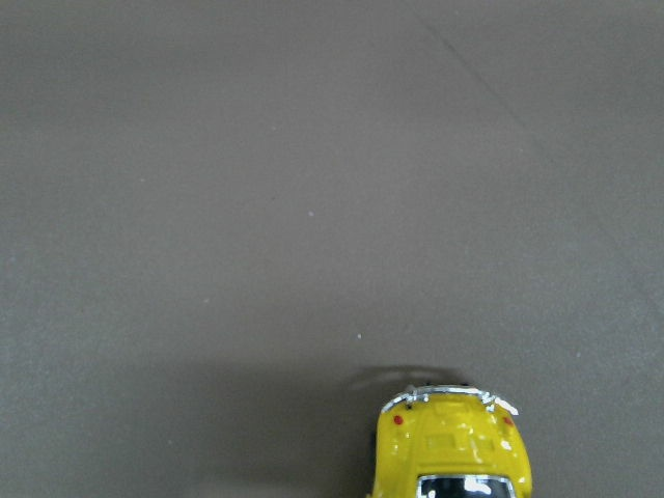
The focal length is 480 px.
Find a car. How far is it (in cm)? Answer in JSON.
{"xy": [448, 440], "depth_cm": 14.3}
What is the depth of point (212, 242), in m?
0.163
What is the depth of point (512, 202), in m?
0.165
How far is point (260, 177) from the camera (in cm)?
16.3
